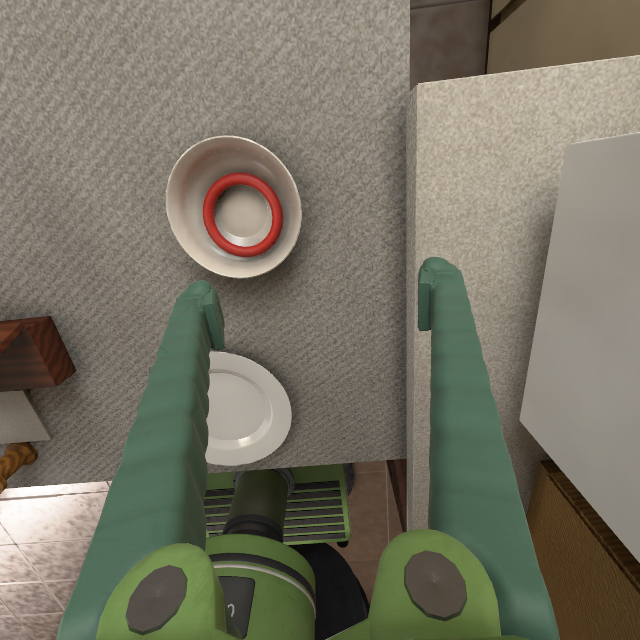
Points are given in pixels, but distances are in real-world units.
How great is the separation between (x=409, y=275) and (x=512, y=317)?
6.27 inches

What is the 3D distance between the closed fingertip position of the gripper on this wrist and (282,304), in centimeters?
30.1

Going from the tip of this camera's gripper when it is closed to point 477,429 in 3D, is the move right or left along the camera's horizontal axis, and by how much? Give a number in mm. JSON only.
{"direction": "right", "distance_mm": 43}

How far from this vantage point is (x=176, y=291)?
519mm

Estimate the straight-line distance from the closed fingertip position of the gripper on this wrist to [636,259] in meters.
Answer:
0.269

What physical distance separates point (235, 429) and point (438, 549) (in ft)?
2.048

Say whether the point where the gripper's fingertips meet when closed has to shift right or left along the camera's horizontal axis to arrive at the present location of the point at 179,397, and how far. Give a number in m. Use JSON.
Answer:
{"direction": "left", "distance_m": 0.047}

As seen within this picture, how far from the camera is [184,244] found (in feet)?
1.452

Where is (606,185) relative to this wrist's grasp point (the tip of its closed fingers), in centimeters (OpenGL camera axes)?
(26.0, 10.3, -5.4)

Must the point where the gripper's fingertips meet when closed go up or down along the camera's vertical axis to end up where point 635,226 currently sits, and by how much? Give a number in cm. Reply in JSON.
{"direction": "up", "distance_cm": 5.9}

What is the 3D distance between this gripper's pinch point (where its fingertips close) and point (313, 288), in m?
0.285

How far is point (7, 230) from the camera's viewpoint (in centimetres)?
48.3

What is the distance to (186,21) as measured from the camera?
0.386 metres

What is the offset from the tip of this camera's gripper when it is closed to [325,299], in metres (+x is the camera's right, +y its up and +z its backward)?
(0.010, 0.016, -0.291)

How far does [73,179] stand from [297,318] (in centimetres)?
38.1

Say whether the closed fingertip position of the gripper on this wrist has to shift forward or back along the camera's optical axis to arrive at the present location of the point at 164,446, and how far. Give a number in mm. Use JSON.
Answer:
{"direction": "back", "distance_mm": 143}

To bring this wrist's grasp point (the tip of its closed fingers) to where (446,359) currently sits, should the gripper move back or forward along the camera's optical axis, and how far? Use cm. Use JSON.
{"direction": "back", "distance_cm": 11.9}

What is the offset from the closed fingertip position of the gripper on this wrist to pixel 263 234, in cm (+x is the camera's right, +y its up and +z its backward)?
(-8.3, 10.9, -24.1)

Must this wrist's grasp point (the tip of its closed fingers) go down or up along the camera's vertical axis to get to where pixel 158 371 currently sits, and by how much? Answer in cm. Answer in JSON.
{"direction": "down", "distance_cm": 3.9}

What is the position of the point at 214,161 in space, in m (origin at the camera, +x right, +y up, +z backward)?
(-0.142, 0.213, -0.428)
